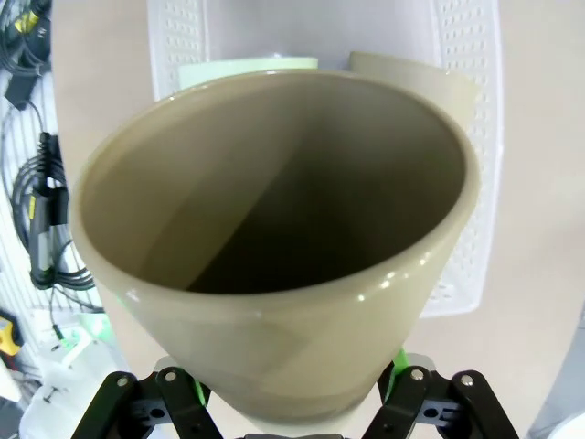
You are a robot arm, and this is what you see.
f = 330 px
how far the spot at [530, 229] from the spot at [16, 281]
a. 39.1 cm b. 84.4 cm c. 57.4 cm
b. 84.4 cm

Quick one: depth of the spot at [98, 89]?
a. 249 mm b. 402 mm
a. 249 mm

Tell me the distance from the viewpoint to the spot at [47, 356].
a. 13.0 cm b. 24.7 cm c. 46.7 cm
c. 46.7 cm

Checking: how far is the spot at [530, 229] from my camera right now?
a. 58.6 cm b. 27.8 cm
b. 27.8 cm

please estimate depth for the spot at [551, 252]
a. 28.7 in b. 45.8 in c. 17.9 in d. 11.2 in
d. 11.2 in

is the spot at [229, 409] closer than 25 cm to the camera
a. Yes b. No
b. No

